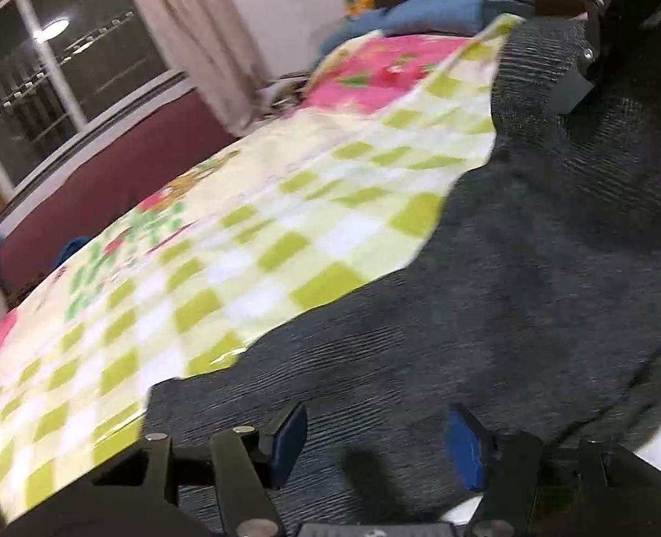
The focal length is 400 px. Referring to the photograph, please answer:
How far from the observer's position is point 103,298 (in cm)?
58.5

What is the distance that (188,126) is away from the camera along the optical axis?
1953 millimetres

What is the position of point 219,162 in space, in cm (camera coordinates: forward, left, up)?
(102.3, 30.0, 28.7)

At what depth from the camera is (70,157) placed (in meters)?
1.852

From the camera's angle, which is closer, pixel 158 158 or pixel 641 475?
pixel 641 475

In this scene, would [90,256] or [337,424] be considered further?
[90,256]

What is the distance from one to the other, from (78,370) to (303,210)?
1.156 ft

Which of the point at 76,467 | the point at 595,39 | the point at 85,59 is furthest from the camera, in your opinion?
the point at 85,59

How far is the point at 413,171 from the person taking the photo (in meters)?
0.459

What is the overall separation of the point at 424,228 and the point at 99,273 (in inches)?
27.55

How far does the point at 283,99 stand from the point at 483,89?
158.0 centimetres

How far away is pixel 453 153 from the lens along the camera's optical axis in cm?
46.5

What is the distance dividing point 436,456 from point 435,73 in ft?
2.350

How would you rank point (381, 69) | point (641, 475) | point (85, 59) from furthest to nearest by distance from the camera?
1. point (85, 59)
2. point (381, 69)
3. point (641, 475)

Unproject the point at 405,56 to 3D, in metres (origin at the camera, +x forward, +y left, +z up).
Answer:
(0.791, -0.153, 0.476)

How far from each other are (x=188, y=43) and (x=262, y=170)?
159.6 cm

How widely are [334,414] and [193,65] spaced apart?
2.160 meters

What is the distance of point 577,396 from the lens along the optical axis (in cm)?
14.1

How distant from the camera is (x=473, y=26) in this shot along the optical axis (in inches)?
26.12

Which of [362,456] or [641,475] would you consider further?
[362,456]

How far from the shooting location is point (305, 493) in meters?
0.158

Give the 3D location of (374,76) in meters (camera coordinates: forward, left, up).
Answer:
(0.834, -0.089, 0.439)

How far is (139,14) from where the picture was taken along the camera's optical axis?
6.117 feet
